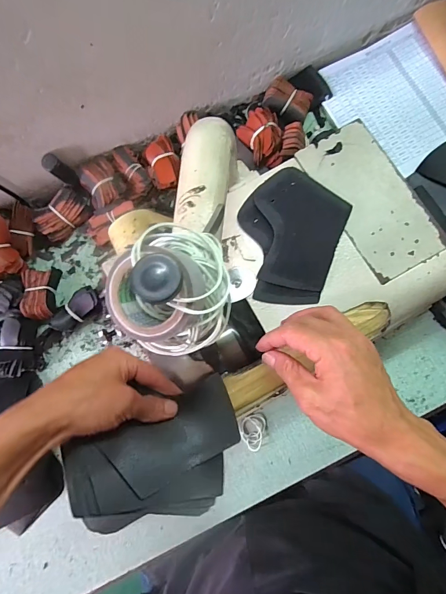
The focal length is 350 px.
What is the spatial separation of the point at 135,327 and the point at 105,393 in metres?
0.131

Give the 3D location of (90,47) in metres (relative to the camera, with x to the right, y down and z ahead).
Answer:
(-0.144, -0.271, 0.381)

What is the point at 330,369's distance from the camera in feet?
0.870

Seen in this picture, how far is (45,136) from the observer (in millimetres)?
462

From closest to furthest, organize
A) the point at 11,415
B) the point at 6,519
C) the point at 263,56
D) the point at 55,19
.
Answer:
the point at 11,415
the point at 55,19
the point at 6,519
the point at 263,56

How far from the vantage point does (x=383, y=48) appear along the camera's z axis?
1.858 feet

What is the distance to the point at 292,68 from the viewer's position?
21.80 inches

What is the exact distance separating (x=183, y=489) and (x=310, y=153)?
37.1 centimetres

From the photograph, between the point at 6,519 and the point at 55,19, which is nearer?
the point at 55,19

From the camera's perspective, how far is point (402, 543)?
0.391 metres

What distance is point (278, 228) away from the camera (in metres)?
0.379

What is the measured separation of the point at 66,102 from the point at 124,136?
0.105m

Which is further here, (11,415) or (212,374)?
(212,374)

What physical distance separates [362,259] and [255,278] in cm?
11.6

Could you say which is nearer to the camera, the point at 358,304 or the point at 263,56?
the point at 358,304

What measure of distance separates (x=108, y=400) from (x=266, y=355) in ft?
0.463

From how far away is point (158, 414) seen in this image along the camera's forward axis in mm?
320

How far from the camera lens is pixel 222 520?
0.457m

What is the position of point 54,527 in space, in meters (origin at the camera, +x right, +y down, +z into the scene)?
(-0.224, 0.307, 0.468)

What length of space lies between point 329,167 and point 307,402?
26.3cm

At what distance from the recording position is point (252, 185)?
0.397 m

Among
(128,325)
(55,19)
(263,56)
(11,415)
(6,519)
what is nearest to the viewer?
(128,325)

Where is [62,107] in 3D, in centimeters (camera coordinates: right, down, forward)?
(-19.9, -23.5, 43.4)
